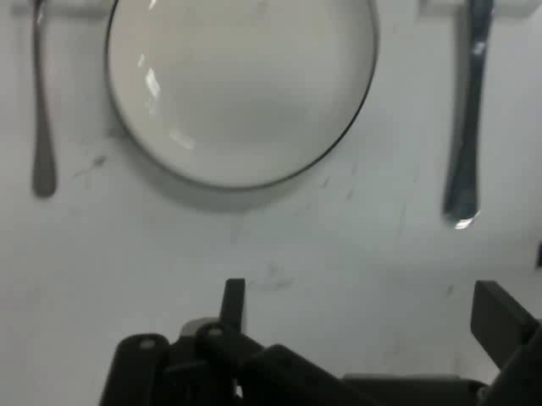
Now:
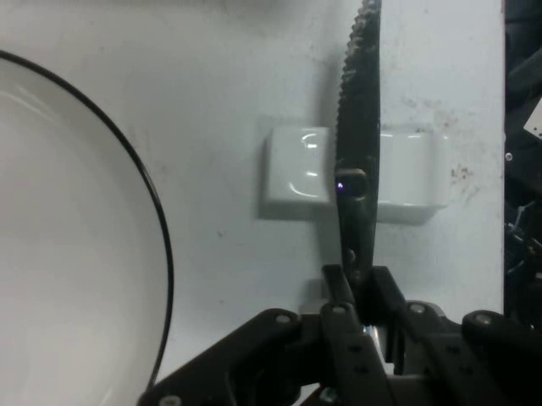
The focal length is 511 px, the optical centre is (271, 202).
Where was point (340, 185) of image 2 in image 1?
out of view
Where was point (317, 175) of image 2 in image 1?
out of view
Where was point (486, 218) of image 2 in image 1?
out of view
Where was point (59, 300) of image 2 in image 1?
[292, 73]
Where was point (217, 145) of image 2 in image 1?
out of view
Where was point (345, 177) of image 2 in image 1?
out of view
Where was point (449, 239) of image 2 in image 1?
[529, 34]
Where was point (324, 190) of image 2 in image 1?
out of view
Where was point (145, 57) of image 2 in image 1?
out of view
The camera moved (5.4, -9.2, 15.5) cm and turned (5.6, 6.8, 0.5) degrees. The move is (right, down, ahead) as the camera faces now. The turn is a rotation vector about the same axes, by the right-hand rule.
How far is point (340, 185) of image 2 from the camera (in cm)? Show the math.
Match in image 1: out of view, so can't triangulate
Depth: about 18.1 cm
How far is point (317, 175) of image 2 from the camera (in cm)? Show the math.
Match in image 1: out of view, so can't triangulate
Depth: about 19.1 cm
